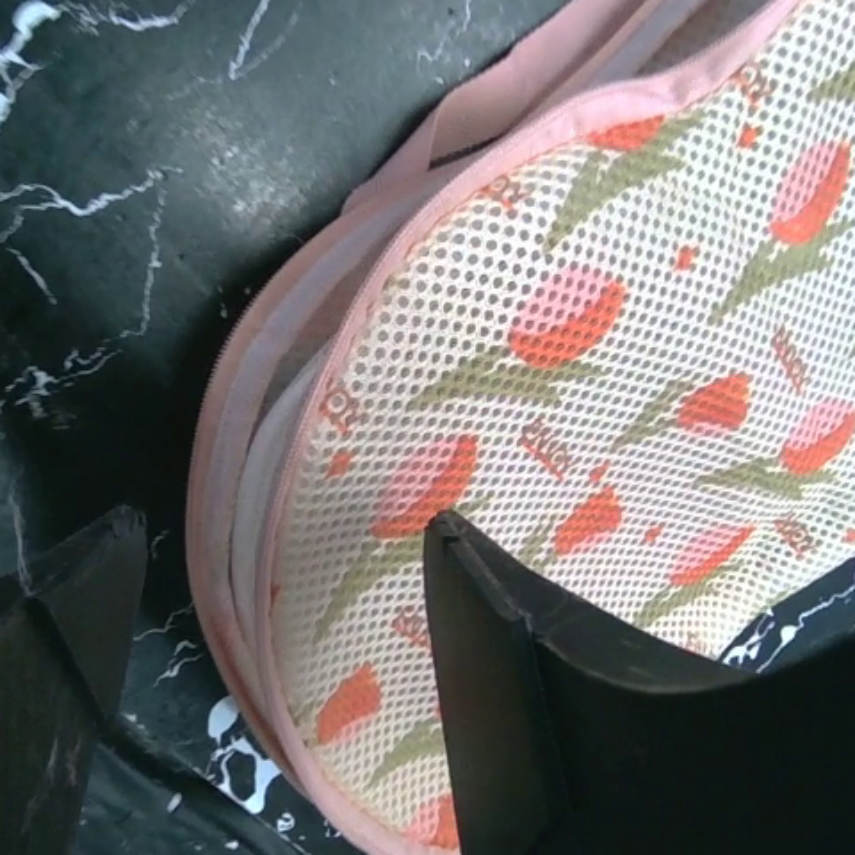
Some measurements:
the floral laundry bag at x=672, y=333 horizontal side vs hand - Right
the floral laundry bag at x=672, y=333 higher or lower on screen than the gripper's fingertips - Higher
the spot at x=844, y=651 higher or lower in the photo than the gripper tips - Lower
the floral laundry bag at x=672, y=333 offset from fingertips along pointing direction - 0.050 m
